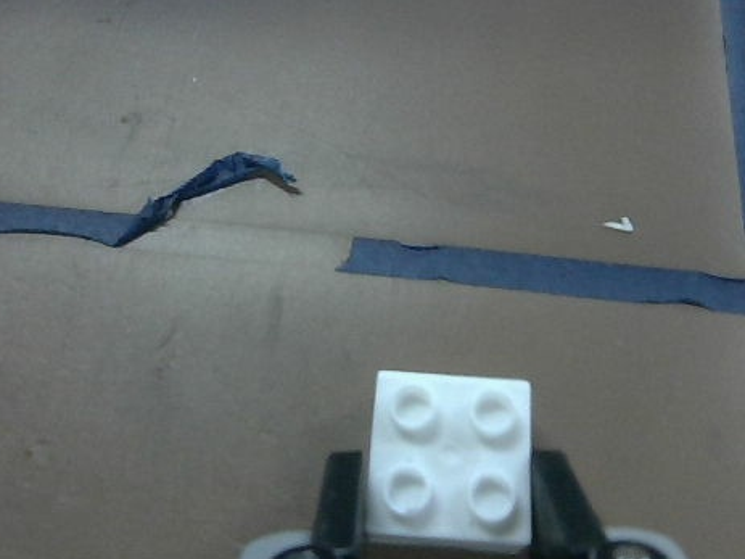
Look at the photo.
To grasp the block at (452,437), what opening width is needed? 3.0 cm
Looking at this photo, what's the depth of the block at (452,437)? 14.4 cm
